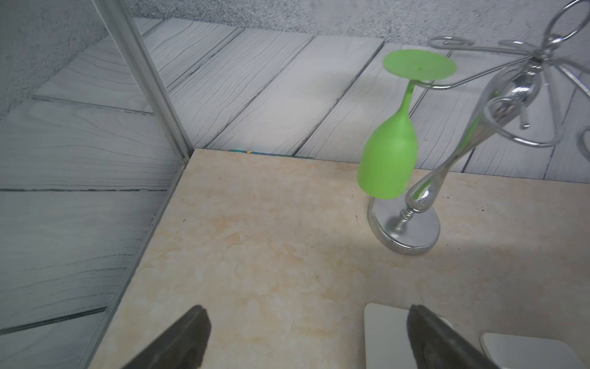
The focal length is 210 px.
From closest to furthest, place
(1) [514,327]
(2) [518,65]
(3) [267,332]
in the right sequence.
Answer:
(2) [518,65] < (3) [267,332] < (1) [514,327]

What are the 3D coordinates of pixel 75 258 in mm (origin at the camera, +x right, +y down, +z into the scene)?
(-339, 87, 306)

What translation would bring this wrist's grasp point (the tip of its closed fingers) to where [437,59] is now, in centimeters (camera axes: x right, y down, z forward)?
(14.7, -18.9, 12.7)

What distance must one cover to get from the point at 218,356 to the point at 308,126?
42.0 cm

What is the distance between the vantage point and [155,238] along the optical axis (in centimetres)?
38.5

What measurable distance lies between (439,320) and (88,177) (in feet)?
1.550

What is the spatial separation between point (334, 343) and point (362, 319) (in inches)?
2.33

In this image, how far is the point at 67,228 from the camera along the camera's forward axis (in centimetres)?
29.6

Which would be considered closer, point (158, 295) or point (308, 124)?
point (158, 295)

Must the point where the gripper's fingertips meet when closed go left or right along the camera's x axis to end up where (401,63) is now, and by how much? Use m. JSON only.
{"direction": "right", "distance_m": 0.108}

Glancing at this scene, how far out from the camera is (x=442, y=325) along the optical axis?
7.8 centimetres

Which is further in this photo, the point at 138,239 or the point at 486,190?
the point at 486,190

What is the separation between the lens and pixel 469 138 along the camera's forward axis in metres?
0.250

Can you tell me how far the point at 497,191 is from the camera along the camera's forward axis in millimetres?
519

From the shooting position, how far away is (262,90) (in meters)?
0.402

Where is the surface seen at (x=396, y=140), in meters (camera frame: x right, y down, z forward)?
(0.120, -0.066, 0.261)

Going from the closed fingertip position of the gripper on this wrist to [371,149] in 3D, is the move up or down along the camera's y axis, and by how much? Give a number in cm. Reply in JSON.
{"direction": "up", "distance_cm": 10.9}

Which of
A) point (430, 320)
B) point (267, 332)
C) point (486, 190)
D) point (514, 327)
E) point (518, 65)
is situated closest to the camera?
point (430, 320)

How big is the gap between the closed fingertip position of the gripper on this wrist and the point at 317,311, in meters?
0.278

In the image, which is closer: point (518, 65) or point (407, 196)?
point (518, 65)

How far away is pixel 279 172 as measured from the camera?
0.500m

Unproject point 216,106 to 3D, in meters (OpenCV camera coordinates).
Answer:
(-0.175, -0.170, 0.420)

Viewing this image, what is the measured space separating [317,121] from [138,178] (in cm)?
39.2

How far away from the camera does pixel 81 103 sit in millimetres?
315

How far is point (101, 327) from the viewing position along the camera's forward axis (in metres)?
0.317

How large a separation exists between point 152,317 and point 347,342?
305mm

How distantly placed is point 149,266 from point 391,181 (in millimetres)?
419
